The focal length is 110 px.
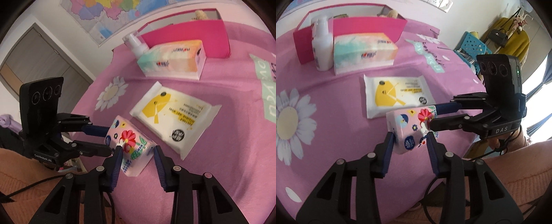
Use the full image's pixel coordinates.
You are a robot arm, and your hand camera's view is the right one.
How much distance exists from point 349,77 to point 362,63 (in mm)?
35

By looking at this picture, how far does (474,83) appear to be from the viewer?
366 millimetres

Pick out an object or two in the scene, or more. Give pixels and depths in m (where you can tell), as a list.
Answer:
- tablecloth [333, 124]: 0.123 m
- storage box [369, 29]: 0.182 m
- small tissue pack [412, 132]: 0.122 m
- tissue box [364, 52]: 0.151 m
- bottle [322, 50]
- wipes packet [397, 94]: 0.180 m

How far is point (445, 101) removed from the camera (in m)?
0.235

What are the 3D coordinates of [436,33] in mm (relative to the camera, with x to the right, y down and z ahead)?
(157, -446, 504)

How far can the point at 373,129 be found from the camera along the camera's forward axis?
0.145 meters

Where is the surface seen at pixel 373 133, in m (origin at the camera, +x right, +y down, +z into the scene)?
(-0.052, 0.036, 0.143)

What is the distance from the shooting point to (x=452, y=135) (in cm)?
19.4

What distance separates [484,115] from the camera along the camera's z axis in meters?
0.112

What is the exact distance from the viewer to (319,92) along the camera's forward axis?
0.132 meters

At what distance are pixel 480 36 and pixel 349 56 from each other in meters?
1.233

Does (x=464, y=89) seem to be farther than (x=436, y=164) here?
Yes

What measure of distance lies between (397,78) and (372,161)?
16.3 centimetres

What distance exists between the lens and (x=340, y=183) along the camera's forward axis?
43mm

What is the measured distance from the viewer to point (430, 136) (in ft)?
0.358

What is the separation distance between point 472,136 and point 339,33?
37.7cm

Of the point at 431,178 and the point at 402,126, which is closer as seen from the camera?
the point at 402,126

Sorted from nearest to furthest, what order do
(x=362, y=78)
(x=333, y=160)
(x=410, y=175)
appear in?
(x=333, y=160), (x=410, y=175), (x=362, y=78)
